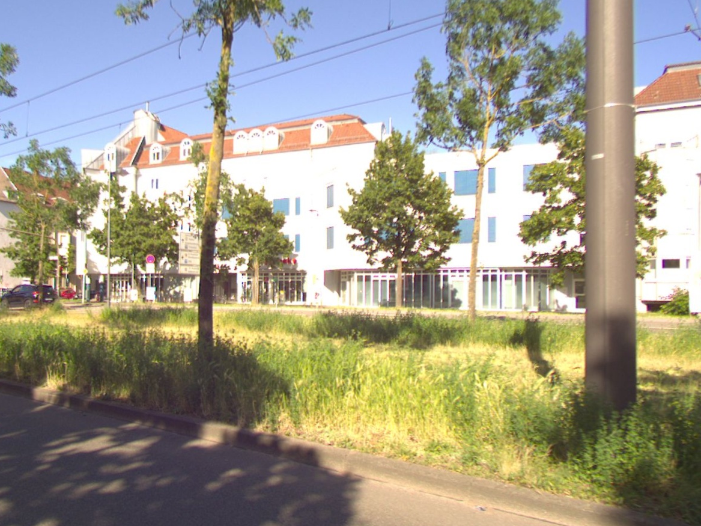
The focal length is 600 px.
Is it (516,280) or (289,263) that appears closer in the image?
(516,280)

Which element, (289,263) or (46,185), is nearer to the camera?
(46,185)

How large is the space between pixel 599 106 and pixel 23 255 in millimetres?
54337

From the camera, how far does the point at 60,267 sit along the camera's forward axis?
51.9 metres

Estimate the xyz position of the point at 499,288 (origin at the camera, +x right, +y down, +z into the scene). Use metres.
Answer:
(9.97, 1.73, 43.26)

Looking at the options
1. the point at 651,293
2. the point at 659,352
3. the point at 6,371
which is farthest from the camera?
the point at 651,293

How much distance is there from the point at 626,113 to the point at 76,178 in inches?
995

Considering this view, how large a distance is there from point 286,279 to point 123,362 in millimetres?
47391

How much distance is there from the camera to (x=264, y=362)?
697cm

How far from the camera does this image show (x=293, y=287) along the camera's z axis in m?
54.3

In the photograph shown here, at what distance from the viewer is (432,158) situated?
44787 mm

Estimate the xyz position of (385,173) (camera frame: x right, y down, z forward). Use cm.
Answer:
(177, -467, 3317)

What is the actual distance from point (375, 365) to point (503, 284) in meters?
38.4

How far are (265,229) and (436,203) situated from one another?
1196cm

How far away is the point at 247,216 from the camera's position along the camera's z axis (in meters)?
38.8

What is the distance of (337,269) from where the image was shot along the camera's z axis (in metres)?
47.0

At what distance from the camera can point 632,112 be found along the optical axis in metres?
4.59

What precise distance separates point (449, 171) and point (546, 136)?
2901cm

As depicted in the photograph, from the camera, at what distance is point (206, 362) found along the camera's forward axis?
781 centimetres

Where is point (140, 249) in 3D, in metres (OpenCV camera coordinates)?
(-15.47, -0.96, 42.60)

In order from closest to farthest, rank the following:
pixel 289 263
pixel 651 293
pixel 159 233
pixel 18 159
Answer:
pixel 18 159 < pixel 651 293 < pixel 159 233 < pixel 289 263

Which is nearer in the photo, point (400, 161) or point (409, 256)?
point (400, 161)

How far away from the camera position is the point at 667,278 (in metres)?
40.6
